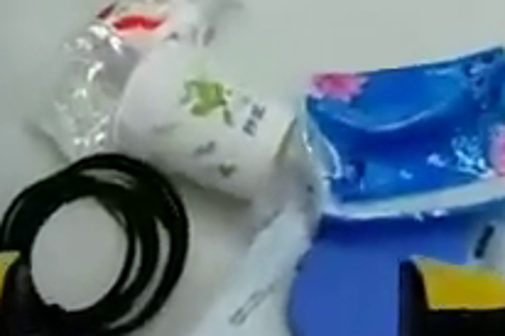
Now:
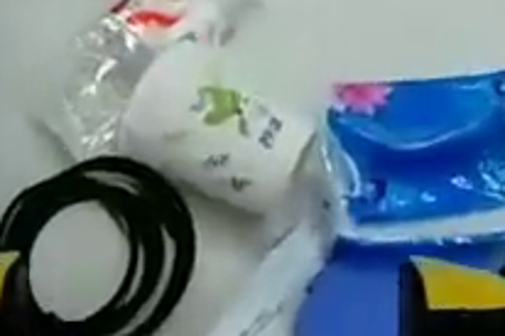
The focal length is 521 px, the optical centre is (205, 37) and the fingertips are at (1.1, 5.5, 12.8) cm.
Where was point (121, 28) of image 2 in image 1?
[108, 33]
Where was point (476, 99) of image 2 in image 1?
[447, 82]
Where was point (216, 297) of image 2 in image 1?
[211, 279]
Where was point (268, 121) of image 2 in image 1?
[250, 110]
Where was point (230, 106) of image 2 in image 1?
[214, 98]
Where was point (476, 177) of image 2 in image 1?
[450, 154]
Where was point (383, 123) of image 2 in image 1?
[360, 108]
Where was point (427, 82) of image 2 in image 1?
[401, 69]
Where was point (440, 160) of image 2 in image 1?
[415, 140]
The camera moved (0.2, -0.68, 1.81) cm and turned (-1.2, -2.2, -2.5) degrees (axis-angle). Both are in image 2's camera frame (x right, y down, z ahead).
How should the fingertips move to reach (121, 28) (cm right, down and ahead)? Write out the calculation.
Match in image 1: (108, 33)
Lens distortion: too large to triangulate
Estimated depth: about 29.3 cm
Right of the camera = (x - centre x) * depth / focal length = (121 - 205) * 29.3 / 521 = -4.7 cm
Down from the camera = (y - centre y) * depth / focal length = (28 - 37) * 29.3 / 521 = -0.5 cm
From the fingertips = (right, down, depth) - fingertips = (-4.7, -0.5, 29.3) - (1.1, 5.5, 12.8) = (-5.8, -6.0, 16.5) cm
Would the fingertips close on that exact spot? no
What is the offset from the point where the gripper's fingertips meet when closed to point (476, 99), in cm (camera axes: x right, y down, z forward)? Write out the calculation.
Match in image 1: (447, 82)
Lens distortion: too large to triangulate
Estimated depth: about 26.5 cm
Right of the camera: about 15.4 cm
Down from the camera: about 3.5 cm
From the fingertips = (right, down, depth) - fingertips = (15.4, 3.5, 26.5) - (1.1, 5.5, 12.8) = (14.3, -2.0, 13.7) cm
Would the fingertips close on that exact spot? no
